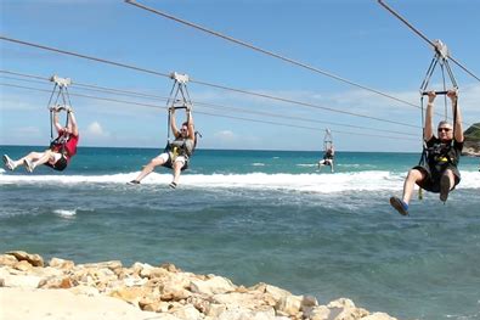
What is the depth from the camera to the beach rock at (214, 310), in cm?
998.4
